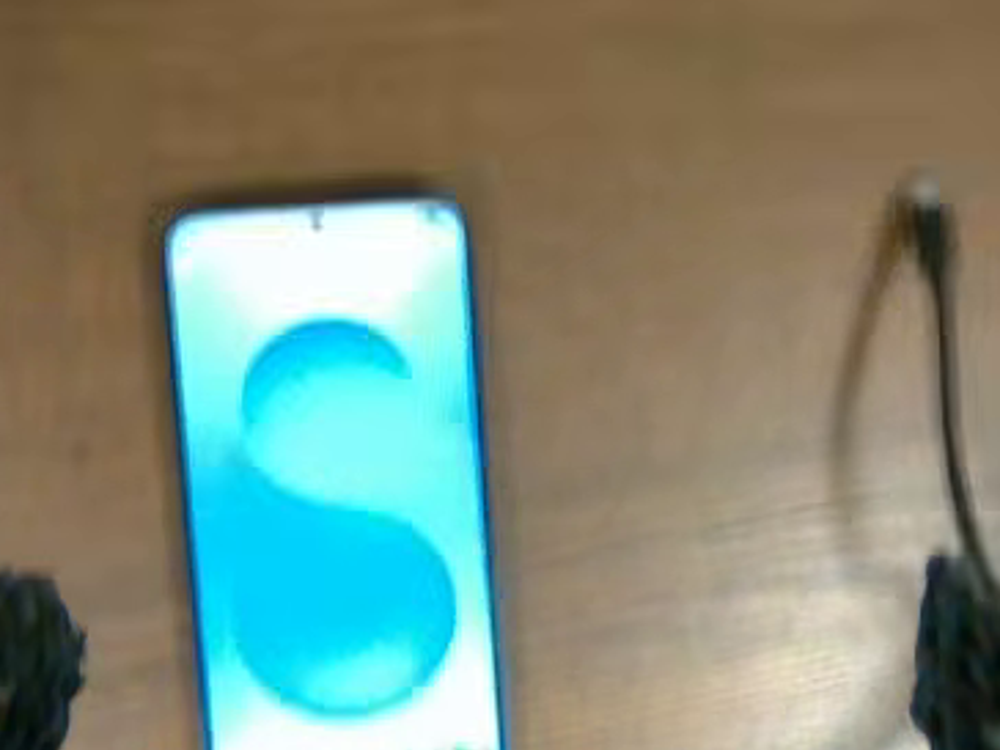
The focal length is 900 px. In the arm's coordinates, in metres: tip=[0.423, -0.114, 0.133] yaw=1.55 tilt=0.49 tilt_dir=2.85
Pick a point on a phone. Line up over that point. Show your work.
Phone: at (336, 493)
Spot straight below the gripper: (422, 445)
Offset right in the image ≈ -0.021 m
Offset up in the image ≈ -0.012 m
Image right, in the arm's axes = (cos(yaw), sin(yaw)) = (cos(1.55), sin(1.55)) = (0.021, 1.000)
Image up, in the arm's axes = (-sin(yaw), cos(yaw)) = (-1.000, 0.021)
Move = offset right × image right + offset up × image up = -0.021 × (0.021, 1.000) + (-0.012) × (-1.000, 0.021) = (0.012, -0.021) m
Goal = tip + move = (0.423, -0.114) + (0.012, -0.021) = (0.435, -0.135) m
Length of the move = √(0.012² + (-0.021)²) = 0.024 m
Lined up to begin with (within 0.02 m)? 0.024 ≥ 0.02, so no
